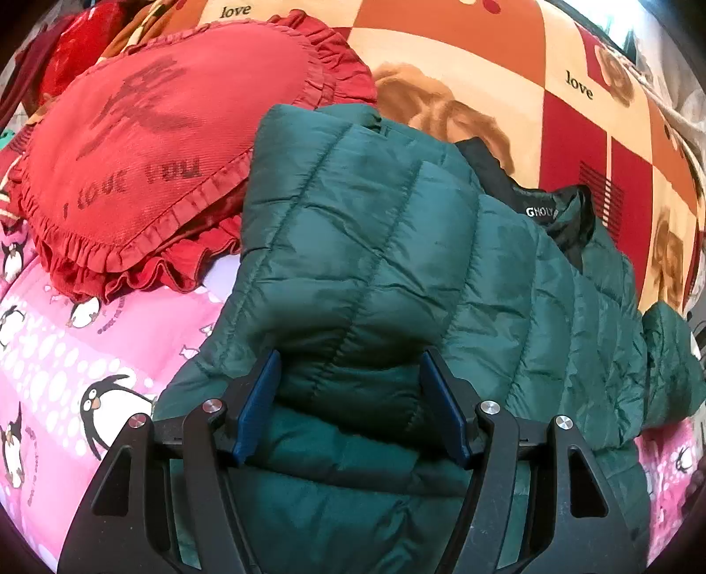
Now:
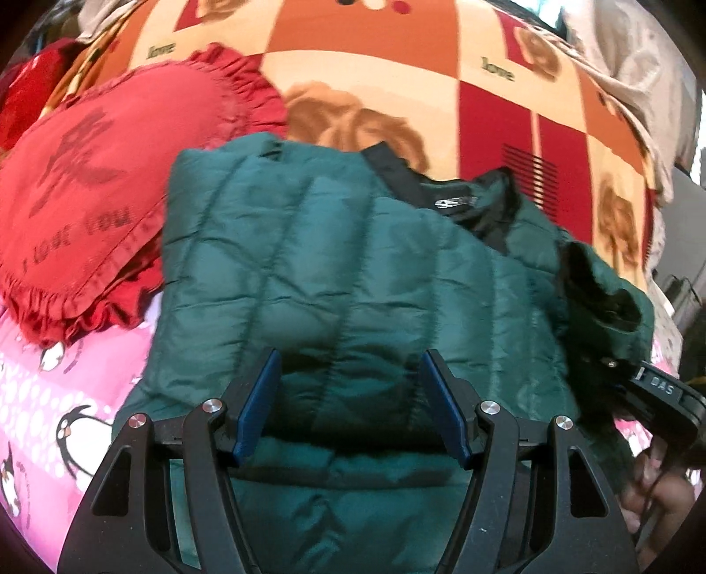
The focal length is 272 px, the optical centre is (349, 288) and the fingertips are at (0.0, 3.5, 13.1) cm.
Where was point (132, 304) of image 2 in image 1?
[190, 265]
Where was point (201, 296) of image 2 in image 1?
[300, 271]
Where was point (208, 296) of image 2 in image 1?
[309, 271]
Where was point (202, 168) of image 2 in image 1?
[304, 127]
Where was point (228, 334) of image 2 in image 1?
[326, 317]
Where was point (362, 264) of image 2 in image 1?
[473, 261]
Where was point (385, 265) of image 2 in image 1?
[494, 266]
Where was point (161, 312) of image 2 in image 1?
[237, 280]
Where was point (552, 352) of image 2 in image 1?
[606, 375]
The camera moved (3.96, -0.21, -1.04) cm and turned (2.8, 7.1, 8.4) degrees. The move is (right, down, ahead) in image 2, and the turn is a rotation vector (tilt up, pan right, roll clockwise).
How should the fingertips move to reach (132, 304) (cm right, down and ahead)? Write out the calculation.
In image 1: (190, 265)
Lens distortion: too large to triangulate
Depth by eye ≈ 16.5 cm
Right of the camera ≈ -17.3 cm
Down from the camera ≈ 1.2 cm
From the fingertips = (right, down, depth) - fingertips = (-17.3, 1.2, 16.5) - (0.0, 3.5, 13.1) = (-17.3, -2.3, 3.4) cm
Would closing now pinch that exact spot? no
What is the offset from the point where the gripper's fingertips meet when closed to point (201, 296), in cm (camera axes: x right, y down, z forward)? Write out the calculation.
In image 1: (300, 271)
Lens distortion: too large to triangulate
Depth by eye ≈ 12.6 cm
Right of the camera ≈ -7.7 cm
Down from the camera ≈ 0.4 cm
From the fingertips = (right, down, depth) - fingertips = (-7.7, 0.4, 12.6) - (0.0, 3.5, 13.1) = (-7.7, -3.1, -0.5) cm
Would closing now pinch that exact spot? no
